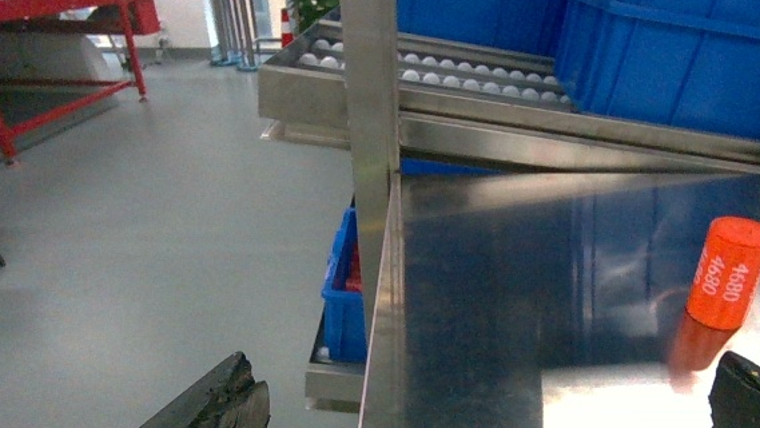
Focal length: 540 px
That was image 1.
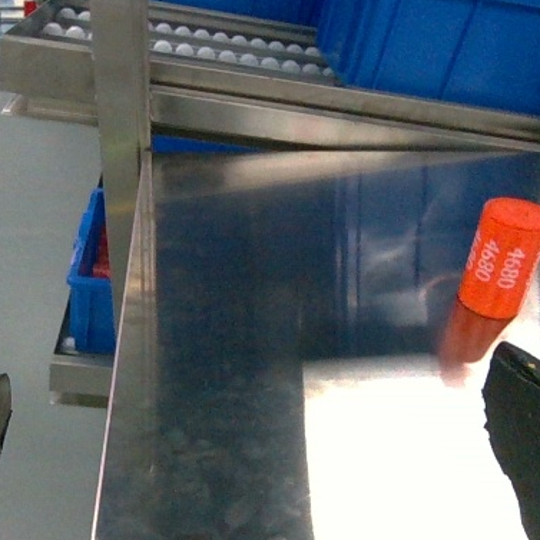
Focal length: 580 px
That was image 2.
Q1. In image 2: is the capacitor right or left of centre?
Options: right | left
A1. right

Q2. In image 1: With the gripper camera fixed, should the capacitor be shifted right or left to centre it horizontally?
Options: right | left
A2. left

